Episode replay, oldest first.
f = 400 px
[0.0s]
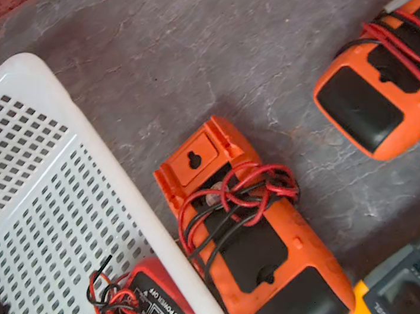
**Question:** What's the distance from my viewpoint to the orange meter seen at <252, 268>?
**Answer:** 0.291 m.

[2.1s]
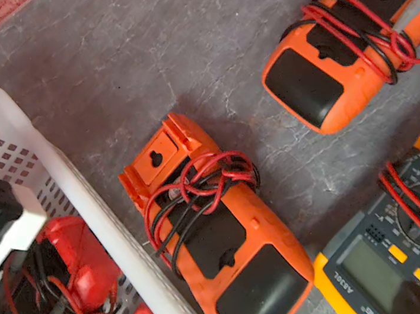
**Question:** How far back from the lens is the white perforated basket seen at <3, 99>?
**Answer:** 0.334 m.

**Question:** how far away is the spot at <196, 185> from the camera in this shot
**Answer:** 0.310 m.

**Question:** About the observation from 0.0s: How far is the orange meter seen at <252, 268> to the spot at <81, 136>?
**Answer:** 0.152 m.

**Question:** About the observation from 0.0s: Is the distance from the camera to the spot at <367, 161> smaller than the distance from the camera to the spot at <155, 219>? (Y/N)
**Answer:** N.

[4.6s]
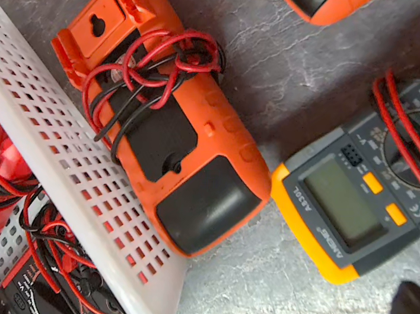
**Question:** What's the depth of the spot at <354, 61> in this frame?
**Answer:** 0.240 m.

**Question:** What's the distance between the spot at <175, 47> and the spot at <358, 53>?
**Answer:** 0.110 m.

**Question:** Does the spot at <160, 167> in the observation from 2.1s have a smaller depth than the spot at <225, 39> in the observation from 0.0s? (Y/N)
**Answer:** Y.

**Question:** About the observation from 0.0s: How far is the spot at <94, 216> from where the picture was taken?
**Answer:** 0.408 m.

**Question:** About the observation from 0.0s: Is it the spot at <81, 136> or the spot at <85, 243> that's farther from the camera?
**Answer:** The spot at <85, 243>.

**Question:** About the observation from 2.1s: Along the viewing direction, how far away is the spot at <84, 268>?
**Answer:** 0.327 m.

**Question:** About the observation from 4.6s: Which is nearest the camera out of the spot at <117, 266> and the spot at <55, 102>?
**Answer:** The spot at <117, 266>.

